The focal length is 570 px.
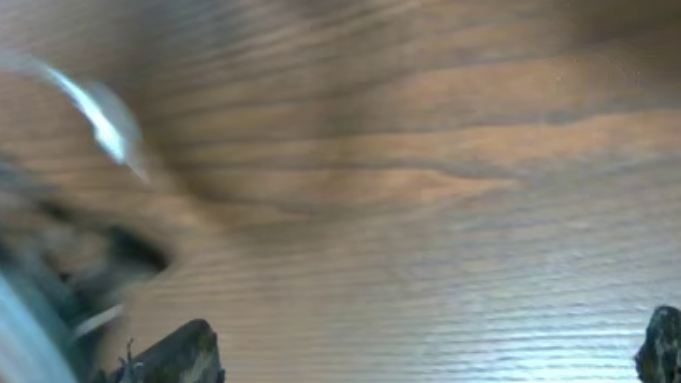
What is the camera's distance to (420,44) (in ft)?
0.756

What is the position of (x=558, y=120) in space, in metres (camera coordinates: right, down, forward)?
(0.080, -0.026, 0.199)

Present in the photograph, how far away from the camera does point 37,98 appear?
0.382m

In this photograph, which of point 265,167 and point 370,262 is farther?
point 265,167

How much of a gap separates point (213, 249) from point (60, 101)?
0.507 ft

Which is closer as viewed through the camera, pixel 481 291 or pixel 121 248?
pixel 481 291

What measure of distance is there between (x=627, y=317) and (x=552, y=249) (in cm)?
3.4

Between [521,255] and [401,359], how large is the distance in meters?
0.069

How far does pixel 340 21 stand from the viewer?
9.96 inches

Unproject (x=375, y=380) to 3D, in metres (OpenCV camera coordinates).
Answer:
(0.016, 0.080, 0.244)

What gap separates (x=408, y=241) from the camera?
0.234 m

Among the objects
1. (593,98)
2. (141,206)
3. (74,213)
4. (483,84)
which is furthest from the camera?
(74,213)

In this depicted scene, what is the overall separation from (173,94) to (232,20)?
0.054 meters

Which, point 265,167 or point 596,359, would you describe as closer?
point 596,359

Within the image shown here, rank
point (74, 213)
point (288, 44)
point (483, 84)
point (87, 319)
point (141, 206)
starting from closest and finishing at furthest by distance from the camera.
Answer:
1. point (87, 319)
2. point (483, 84)
3. point (288, 44)
4. point (141, 206)
5. point (74, 213)

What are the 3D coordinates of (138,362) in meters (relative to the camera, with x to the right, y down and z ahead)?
(-0.027, 0.023, 0.081)

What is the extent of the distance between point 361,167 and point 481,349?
0.296 feet

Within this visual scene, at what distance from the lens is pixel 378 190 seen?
9.54 inches

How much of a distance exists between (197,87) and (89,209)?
4.27 inches

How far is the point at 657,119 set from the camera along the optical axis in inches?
7.08

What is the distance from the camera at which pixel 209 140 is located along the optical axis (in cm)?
29.8

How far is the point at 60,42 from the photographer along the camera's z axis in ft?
1.211

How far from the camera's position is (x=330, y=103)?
256mm
